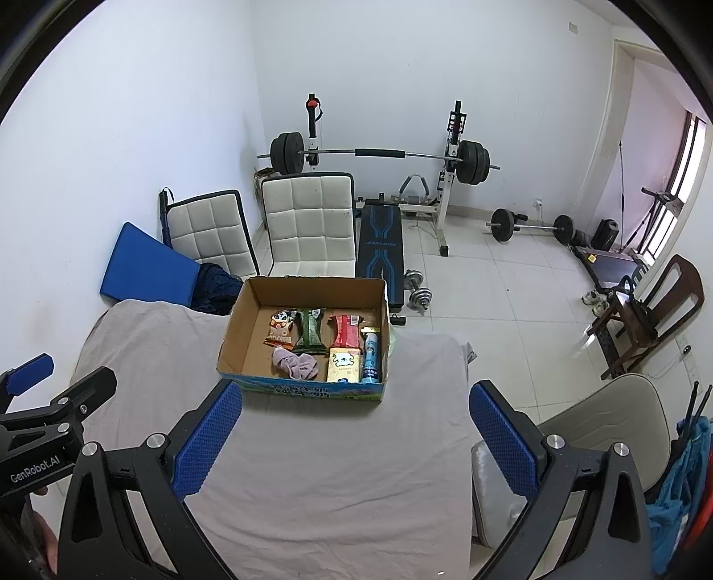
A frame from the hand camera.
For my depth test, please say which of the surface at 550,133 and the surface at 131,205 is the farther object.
The surface at 550,133, I'd say.

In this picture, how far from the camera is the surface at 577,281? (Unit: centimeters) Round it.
Close to 176 cm.

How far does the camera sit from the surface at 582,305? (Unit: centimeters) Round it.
Approximately 159 cm.

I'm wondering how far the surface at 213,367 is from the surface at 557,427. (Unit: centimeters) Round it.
Estimated: 103 cm.

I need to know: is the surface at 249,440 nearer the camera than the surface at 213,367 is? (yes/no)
yes

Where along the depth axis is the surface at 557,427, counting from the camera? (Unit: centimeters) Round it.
Its depth is about 64 cm.

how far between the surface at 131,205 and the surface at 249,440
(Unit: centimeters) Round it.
Looks like 95 cm.

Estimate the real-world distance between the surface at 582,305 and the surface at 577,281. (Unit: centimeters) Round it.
29 cm

